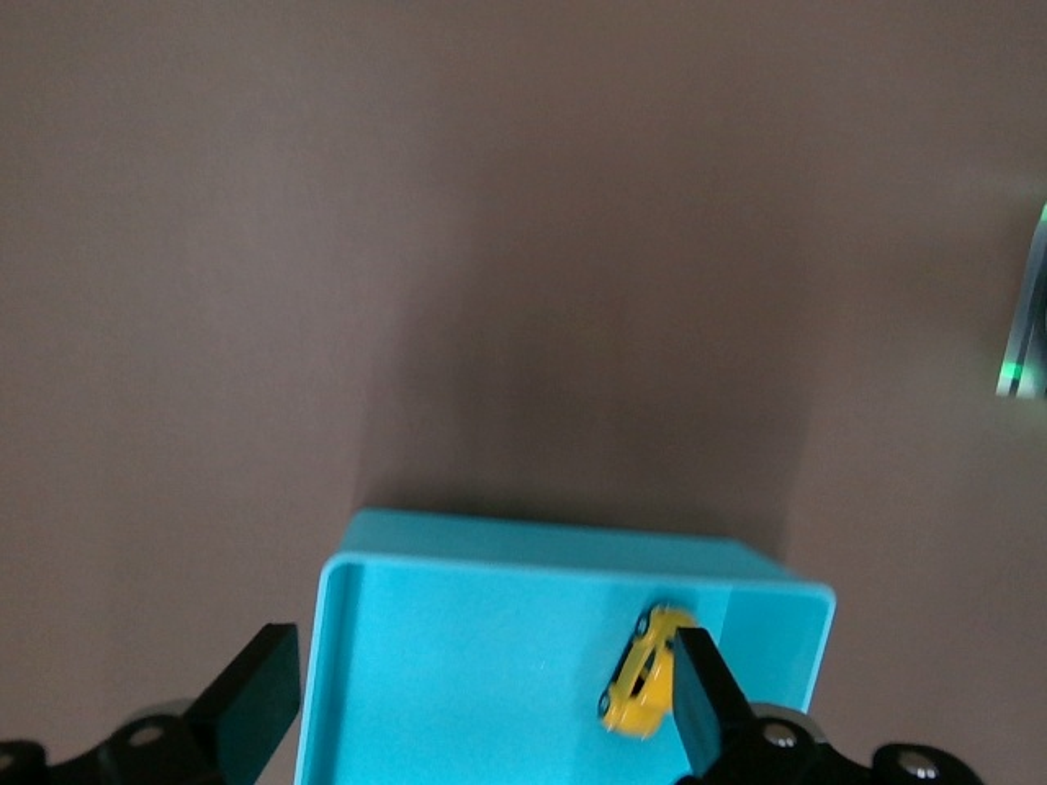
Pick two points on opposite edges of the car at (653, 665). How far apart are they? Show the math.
True span ≈ 9.8 cm
Edge pixels: (621, 733), (681, 609)
Span in the image = √((681 - 621)² + (733 - 609)²) = 138 px
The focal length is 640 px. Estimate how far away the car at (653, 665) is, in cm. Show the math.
Depth = focal length × true span / span in the image = 640 × 9.8 / 138 = 45.4 cm
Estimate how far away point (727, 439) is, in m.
0.446
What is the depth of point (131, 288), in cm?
36.2
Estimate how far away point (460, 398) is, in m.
0.408
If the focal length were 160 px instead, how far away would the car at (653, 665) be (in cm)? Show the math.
Depth = focal length × true span / span in the image = 160 × 9.8 / 138 = 11.4 cm
